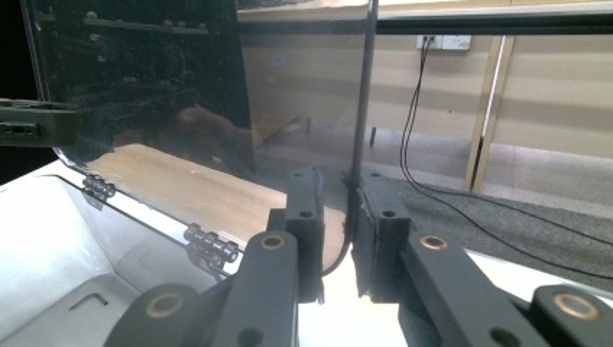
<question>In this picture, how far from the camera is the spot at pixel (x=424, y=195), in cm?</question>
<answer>Along the camera's viewing axis, the spot at pixel (x=424, y=195) is 134.5 centimeters out.</answer>
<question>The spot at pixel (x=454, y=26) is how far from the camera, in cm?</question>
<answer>The camera is separated from the spot at pixel (x=454, y=26) by 73.1 centimeters.</answer>
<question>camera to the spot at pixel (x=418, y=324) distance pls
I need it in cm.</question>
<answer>The z-distance from the camera to the spot at pixel (x=418, y=324) is 6.7 centimeters.</answer>
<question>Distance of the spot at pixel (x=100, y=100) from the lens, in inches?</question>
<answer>The camera sees the spot at pixel (x=100, y=100) at a depth of 7.5 inches.</answer>
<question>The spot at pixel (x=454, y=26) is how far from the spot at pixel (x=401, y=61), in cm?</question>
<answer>The actual distance between the spot at pixel (x=401, y=61) and the spot at pixel (x=454, y=26) is close to 45.1 centimeters.</answer>
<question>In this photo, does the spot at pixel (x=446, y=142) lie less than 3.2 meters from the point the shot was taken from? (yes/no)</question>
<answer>Yes</answer>
